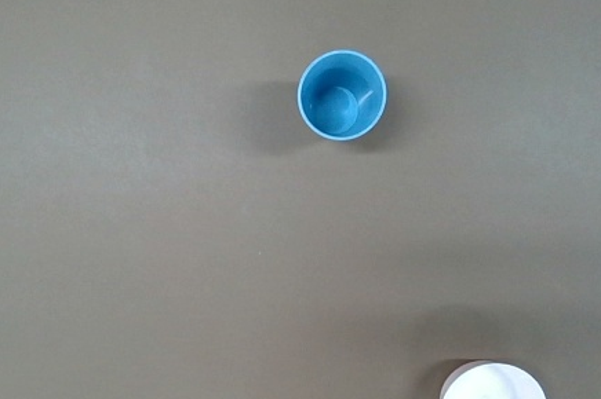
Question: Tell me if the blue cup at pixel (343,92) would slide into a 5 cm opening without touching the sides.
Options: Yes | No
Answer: No

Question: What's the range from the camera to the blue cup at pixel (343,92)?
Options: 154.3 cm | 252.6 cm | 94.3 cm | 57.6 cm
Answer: 57.6 cm

